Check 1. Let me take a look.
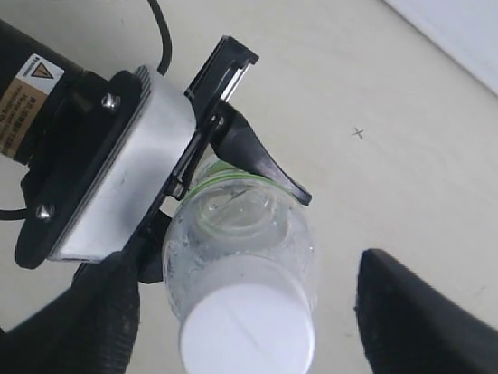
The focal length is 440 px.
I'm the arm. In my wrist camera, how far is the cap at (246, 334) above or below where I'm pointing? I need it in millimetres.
Target offset 19 millimeters down.

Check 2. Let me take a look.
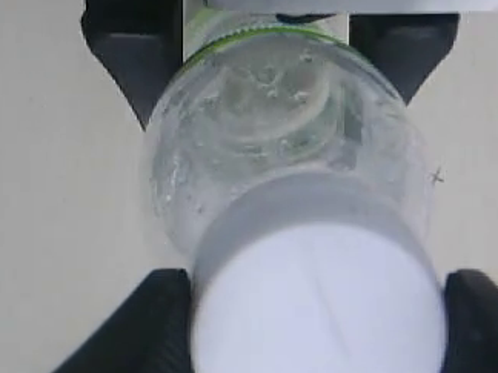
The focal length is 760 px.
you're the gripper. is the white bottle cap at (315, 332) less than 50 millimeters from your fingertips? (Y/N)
Y

